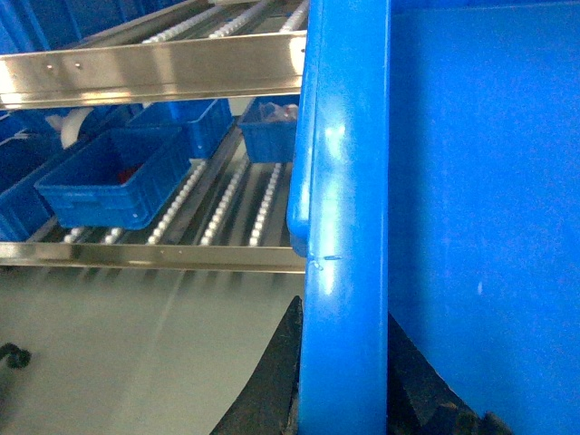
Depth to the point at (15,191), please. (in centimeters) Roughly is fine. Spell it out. one hundred eleven centimetres
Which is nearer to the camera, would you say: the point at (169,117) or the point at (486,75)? the point at (486,75)
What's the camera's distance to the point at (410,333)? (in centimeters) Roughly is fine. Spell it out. twenty-one centimetres
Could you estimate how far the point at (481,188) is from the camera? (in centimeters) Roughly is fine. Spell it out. twenty-three centimetres
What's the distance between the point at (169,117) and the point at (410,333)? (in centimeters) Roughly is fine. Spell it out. one hundred sixty-nine centimetres
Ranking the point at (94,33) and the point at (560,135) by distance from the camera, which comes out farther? the point at (94,33)
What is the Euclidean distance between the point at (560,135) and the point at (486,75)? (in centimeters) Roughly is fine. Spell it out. six centimetres
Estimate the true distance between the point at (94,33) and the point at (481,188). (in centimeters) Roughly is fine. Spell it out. ninety-one centimetres
